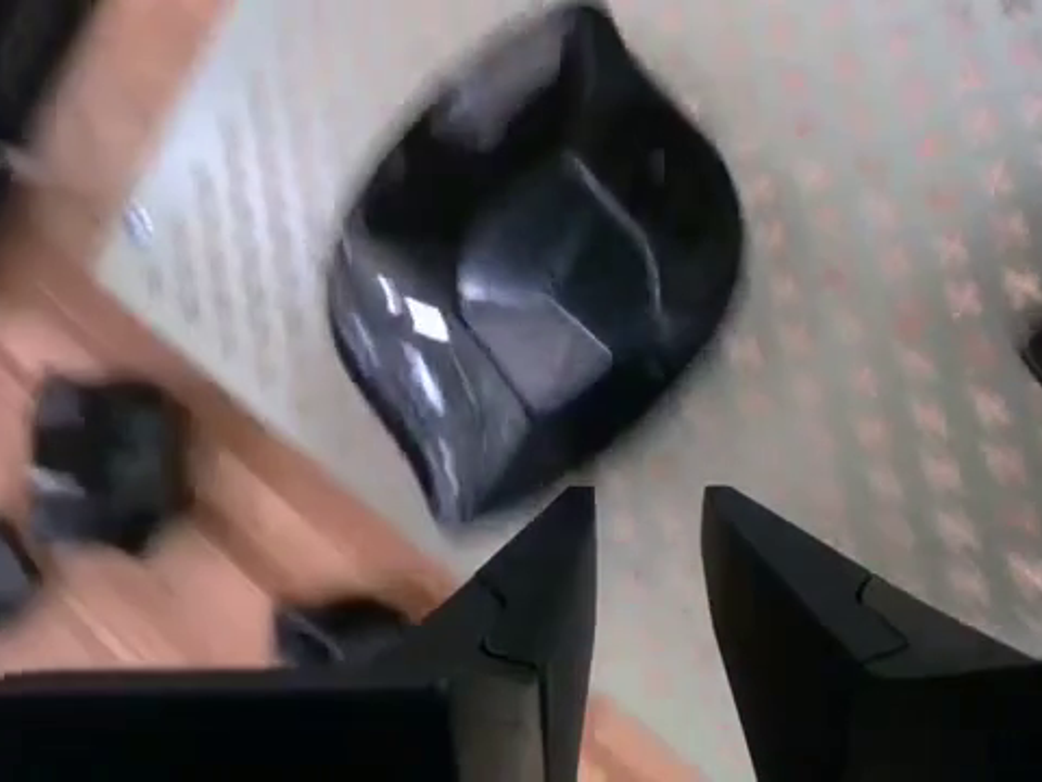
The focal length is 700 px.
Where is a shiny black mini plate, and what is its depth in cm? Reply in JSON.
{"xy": [532, 283], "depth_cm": 14.3}
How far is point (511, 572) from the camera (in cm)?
7.4
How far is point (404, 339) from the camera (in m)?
0.146
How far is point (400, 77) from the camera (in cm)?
18.0
